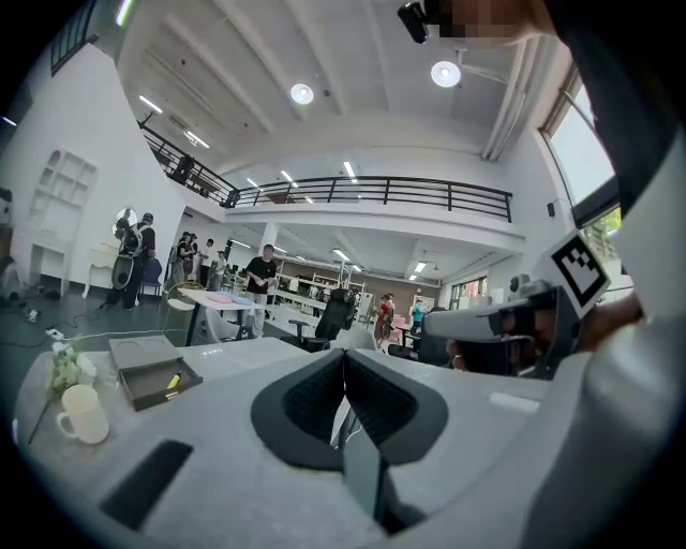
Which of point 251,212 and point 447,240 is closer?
point 447,240

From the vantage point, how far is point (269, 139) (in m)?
4.998

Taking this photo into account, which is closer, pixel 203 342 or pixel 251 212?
pixel 203 342

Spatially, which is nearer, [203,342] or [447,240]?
[203,342]

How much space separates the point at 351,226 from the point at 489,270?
3.562m

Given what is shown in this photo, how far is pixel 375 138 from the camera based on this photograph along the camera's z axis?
13.005 feet

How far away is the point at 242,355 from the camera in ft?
2.136

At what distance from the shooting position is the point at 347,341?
1.563 metres

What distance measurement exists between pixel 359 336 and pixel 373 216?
2.301 metres

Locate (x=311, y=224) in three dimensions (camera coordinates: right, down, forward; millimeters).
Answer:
(-723, -1041, 3523)

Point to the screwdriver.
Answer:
(173, 381)

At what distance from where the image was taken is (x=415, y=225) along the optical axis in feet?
9.128

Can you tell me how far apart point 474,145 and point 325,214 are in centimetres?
451.1

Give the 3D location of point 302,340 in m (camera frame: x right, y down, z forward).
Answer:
(-0.455, 0.780, 1.695)

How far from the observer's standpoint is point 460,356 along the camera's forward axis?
0.147 meters

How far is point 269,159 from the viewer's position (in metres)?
5.253

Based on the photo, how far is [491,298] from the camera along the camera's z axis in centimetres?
254.4

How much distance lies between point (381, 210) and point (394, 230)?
46.4cm
